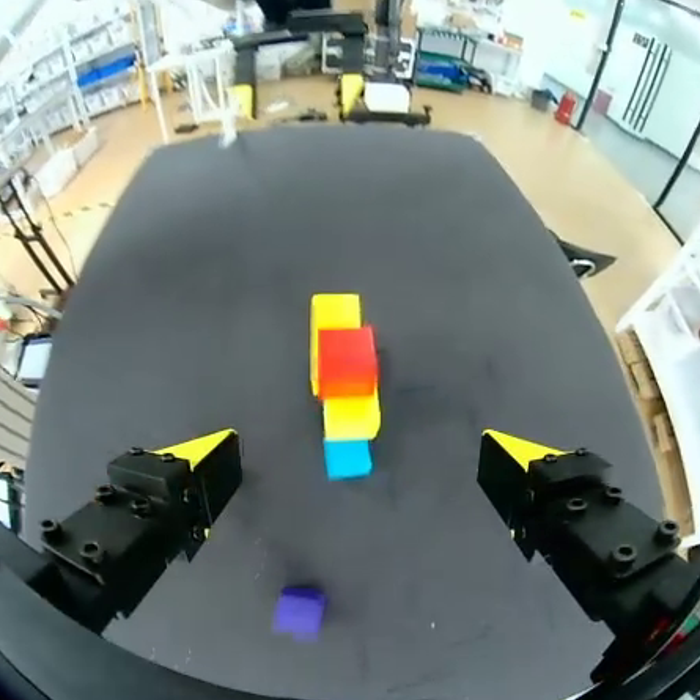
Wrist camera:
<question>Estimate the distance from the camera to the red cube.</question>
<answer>16.1 cm</answer>
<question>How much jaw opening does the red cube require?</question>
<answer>2.9 cm</answer>
